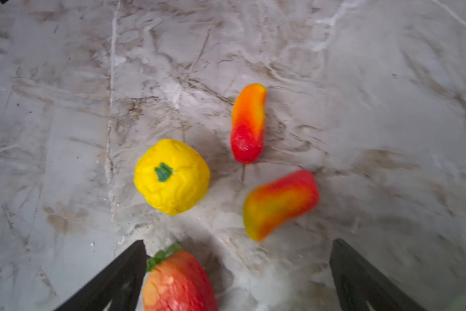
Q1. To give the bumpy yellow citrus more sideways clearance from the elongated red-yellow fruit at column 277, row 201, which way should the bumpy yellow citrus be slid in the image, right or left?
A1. Left

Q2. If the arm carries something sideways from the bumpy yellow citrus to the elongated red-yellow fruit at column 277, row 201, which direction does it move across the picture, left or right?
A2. Right

